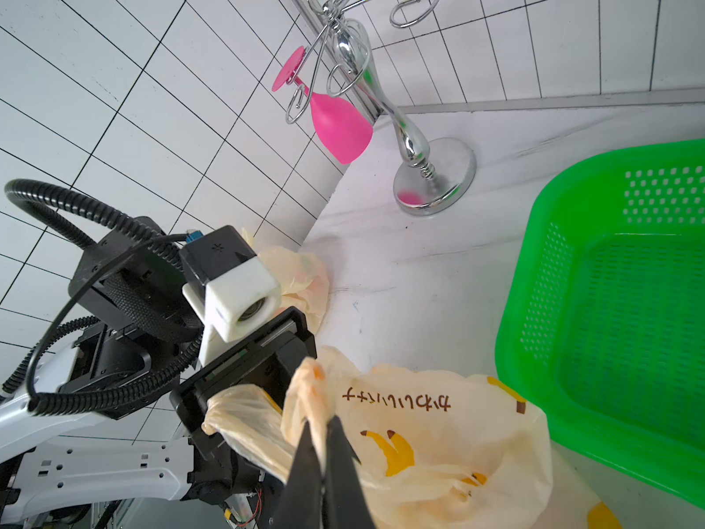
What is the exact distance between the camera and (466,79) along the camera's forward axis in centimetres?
56.5

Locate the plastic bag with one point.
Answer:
[438, 426]

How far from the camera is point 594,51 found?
16.57 inches

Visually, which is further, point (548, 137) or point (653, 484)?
point (548, 137)

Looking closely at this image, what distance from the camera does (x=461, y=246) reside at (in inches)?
19.27

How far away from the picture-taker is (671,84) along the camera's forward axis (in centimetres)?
40.7

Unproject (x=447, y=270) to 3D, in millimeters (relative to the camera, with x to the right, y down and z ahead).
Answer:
(146, 9, 486)

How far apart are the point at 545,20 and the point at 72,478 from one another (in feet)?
2.674

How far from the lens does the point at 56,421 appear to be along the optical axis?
0.770 feet

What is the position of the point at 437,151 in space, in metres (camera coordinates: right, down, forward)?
(0.156, -0.199, 0.576)

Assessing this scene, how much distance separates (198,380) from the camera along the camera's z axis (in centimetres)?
17.5

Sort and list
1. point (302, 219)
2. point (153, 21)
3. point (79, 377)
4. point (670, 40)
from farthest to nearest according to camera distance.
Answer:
point (302, 219) → point (153, 21) → point (670, 40) → point (79, 377)

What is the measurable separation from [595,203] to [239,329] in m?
0.389

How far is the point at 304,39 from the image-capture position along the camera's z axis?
0.626m

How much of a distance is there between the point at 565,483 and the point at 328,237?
0.534m

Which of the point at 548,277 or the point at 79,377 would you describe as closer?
the point at 79,377

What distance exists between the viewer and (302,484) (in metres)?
0.066

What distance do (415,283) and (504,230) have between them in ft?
0.488
